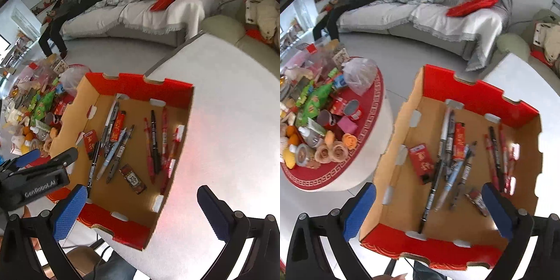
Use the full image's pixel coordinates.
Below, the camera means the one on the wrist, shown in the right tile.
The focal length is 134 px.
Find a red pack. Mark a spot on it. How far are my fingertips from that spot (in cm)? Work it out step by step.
Where the fingertips would meet: at (429, 181), depth ~ 13.1 cm
Red pack: at (421, 161), depth ~ 22.8 cm
Forward = object depth - fingertip depth = 22.8 - 13.1 = 9.7 cm
Right of the fingertips ~ -1.3 cm
Down from the fingertips ~ -0.9 cm
Straight-line distance = sqrt(forward**2 + right**2 + down**2) = sqrt(9.7**2 + (-1.3)**2 + (-0.9)**2) = 9.8 cm
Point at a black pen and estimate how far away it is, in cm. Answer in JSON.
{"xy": [432, 195], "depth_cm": 21.2}
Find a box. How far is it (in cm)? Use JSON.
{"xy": [477, 96], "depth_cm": 22.5}
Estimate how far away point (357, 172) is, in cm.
50.2
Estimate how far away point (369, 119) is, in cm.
46.2
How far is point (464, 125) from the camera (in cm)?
26.3
